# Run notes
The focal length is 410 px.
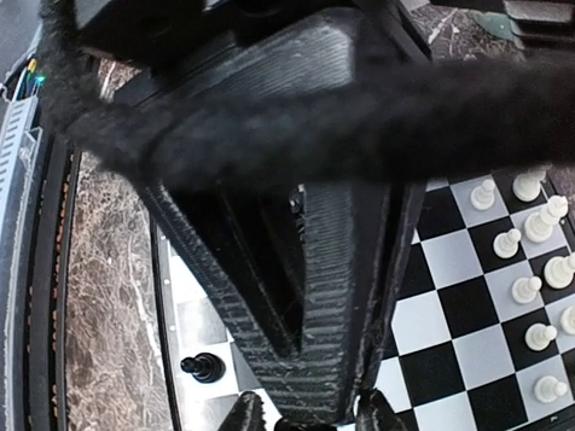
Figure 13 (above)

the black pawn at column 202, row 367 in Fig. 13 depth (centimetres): 22.2
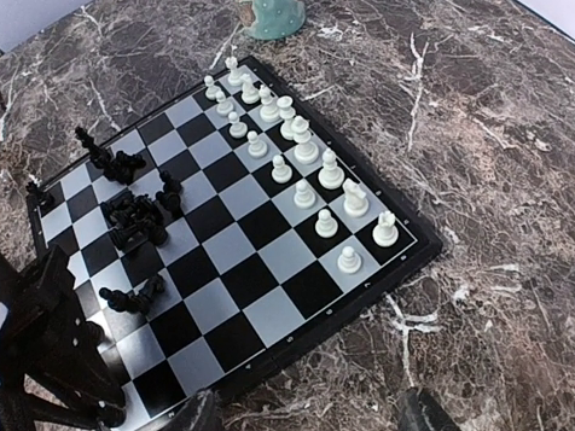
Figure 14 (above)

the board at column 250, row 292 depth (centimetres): 28.5
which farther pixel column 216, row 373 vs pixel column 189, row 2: pixel column 189, row 2
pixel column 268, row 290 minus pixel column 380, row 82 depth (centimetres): -10.3
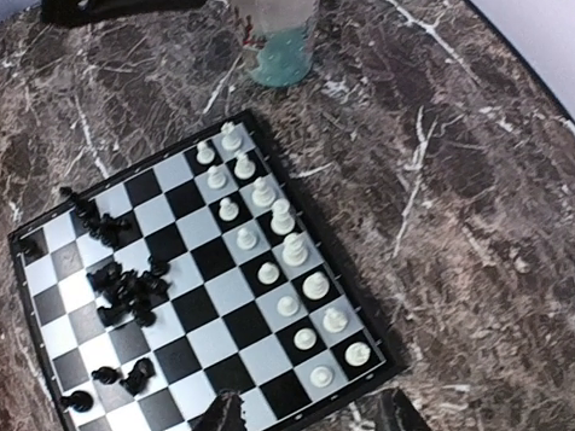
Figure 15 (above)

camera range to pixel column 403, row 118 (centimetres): 41.1
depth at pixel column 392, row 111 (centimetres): 41.4
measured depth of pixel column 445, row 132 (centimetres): 40.3
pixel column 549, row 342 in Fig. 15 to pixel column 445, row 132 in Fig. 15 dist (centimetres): 23.5
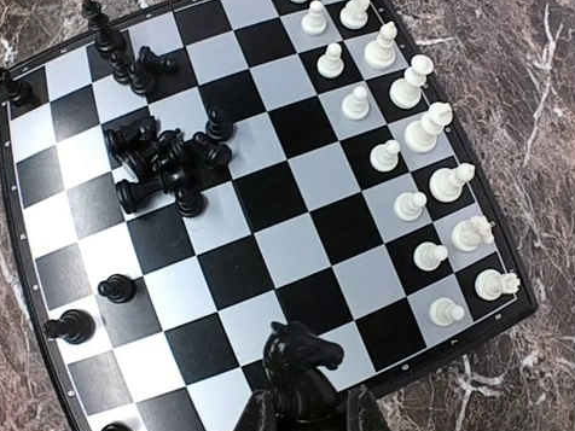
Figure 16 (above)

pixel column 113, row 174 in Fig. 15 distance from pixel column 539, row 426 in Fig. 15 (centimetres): 47.4
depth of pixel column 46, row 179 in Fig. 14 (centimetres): 40.2
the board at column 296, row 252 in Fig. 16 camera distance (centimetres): 21.9
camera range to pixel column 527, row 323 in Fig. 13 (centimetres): 21.2
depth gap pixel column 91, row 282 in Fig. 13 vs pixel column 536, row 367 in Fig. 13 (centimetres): 9.2
